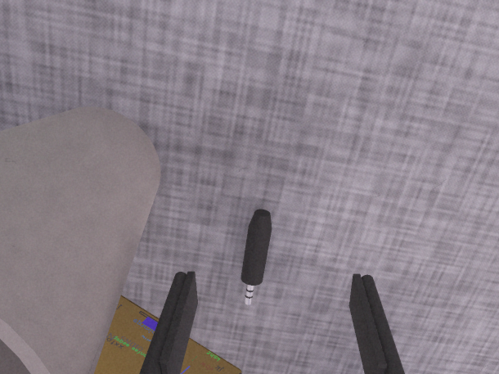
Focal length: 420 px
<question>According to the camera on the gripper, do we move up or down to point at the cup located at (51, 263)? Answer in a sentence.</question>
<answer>To line up on the cup located at (51, 263), the camera view shows the gripper should go up.</answer>
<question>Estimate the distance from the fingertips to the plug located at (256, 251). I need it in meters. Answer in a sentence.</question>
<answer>The separation between the fingertips and the plug located at (256, 251) measures 0.050 m.</answer>
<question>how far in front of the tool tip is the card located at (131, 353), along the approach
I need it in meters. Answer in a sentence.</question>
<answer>Looking down the gripper's axis, the fingertips are behind the card located at (131, 353) by 0.054 m.</answer>
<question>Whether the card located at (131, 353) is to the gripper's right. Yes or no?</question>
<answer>No.</answer>
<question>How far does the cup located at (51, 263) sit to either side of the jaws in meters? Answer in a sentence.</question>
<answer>The horizontal offset in the image from the tool tip to the cup located at (51, 263) is 0.040 m left.</answer>
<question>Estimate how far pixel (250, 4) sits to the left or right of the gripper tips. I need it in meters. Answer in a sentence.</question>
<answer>Laterally, pixel (250, 4) lies away from the gripper tips by 0.009 m left.</answer>
